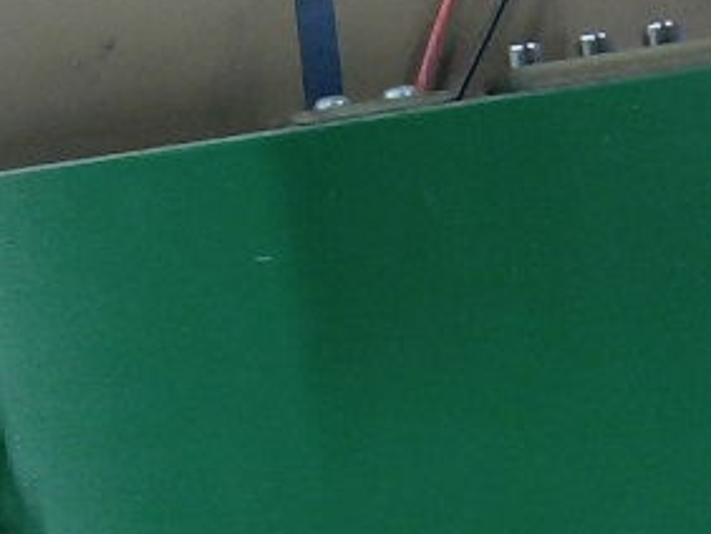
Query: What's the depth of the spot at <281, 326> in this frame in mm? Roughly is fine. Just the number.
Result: 232
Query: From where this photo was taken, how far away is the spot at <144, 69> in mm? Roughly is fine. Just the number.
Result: 293
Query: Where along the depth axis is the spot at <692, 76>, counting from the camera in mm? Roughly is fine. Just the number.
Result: 232
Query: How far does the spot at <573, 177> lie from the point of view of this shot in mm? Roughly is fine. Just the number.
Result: 233
